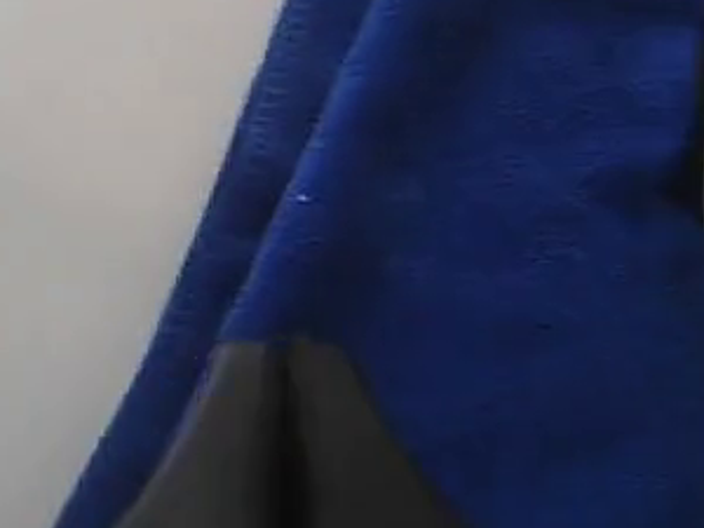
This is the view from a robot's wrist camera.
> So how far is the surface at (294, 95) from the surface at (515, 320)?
About 71 millimetres
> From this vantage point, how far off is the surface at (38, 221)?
About 259 millimetres
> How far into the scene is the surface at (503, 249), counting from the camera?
About 258 millimetres
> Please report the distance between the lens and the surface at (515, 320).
About 251 millimetres
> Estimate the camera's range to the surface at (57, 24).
About 282 millimetres
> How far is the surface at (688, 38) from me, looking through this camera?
About 291 millimetres
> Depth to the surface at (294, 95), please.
About 266 millimetres
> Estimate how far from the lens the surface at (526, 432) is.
About 241 millimetres
